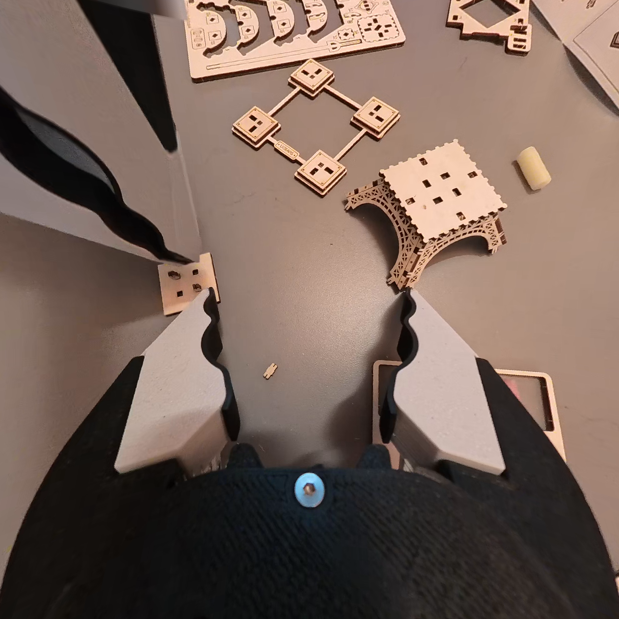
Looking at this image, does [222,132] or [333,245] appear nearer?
[333,245]

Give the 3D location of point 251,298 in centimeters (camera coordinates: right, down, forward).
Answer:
(-3.4, -0.7, 15.2)

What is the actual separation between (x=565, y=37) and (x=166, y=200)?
308mm

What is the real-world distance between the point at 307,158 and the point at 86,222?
0.14 m

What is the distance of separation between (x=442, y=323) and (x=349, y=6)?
272 mm

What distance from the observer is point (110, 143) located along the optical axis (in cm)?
7.2

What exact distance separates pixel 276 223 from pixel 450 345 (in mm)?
122

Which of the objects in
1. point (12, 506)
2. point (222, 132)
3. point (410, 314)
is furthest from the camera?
point (222, 132)

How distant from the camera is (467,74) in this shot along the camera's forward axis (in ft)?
0.63

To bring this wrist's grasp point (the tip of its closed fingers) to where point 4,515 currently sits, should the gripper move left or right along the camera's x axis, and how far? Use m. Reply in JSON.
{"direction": "left", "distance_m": 0.148}

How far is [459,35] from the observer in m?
0.20

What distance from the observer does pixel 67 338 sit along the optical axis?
0.486 ft

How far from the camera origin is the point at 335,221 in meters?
0.16

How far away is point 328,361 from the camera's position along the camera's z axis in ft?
0.47

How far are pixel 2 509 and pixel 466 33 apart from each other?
0.41 m

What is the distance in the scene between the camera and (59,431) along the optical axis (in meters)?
0.14

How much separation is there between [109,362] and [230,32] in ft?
0.87

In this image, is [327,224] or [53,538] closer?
[53,538]

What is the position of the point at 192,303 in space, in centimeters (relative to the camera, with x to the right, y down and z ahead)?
(-5.1, -0.3, 11.3)

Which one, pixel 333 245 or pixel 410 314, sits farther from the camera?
pixel 333 245

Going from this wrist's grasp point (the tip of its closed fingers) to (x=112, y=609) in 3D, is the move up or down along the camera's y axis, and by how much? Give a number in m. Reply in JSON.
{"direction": "down", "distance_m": 0.057}

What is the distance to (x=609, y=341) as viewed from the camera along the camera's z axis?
140 mm

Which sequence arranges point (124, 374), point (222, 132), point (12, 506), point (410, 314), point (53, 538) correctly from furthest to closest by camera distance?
point (222, 132) → point (12, 506) → point (410, 314) → point (124, 374) → point (53, 538)

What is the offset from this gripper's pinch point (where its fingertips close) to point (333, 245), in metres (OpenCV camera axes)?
(0.015, -0.025, 0.007)

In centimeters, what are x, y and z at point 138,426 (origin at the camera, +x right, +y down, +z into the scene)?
(-4.3, 2.9, 6.5)

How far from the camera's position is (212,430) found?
0.220 ft

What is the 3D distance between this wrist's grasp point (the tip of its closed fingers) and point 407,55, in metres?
0.20
